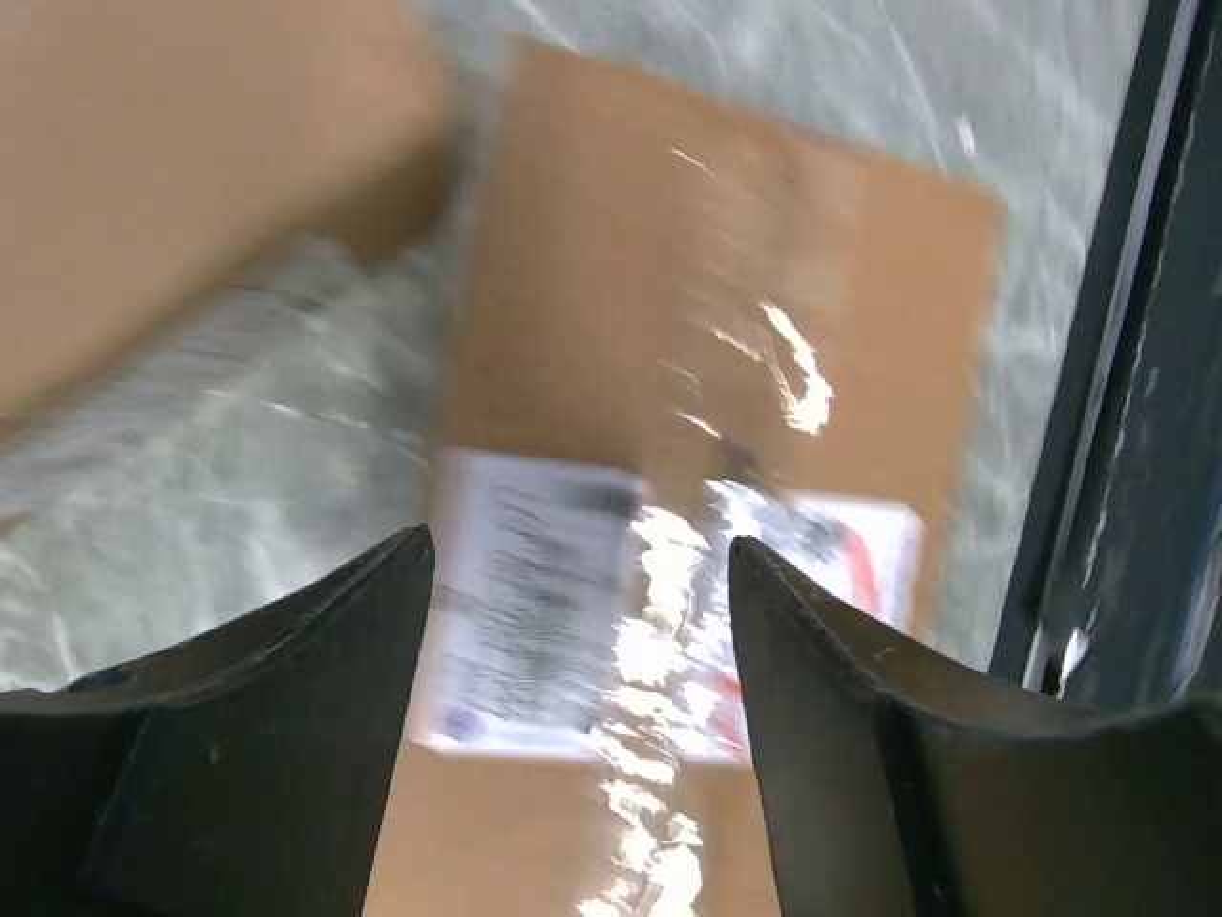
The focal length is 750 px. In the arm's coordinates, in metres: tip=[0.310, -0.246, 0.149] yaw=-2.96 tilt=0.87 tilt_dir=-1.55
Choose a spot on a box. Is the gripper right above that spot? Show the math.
Box: pixel (728, 306)
Spot straight below the gripper: (554, 528)
Gap right in the image ~ 0.044 m
Gap up in the image ~ 0.058 m
Image right, in the arm's axes = (cos(yaw), sin(yaw)) = (cos(-2.96), sin(-2.96)) = (-0.984, -0.181)
Image up, in the arm's axes = (-sin(yaw), cos(yaw)) = (0.181, -0.984)
Move = gap right * image right + gap up * image up = 0.044 * (-0.984, -0.181) + 0.058 * (0.181, -0.984) = (-0.033, -0.065) m
Target = tip + move = (0.310, -0.246) + (-0.033, -0.065) = (0.277, -0.311) m
Distance to move = sqrt((-0.033)**2 + (-0.065)**2) = 0.073 m
Lined up (within 0.02 m)? 0.073 >= 0.02, so no
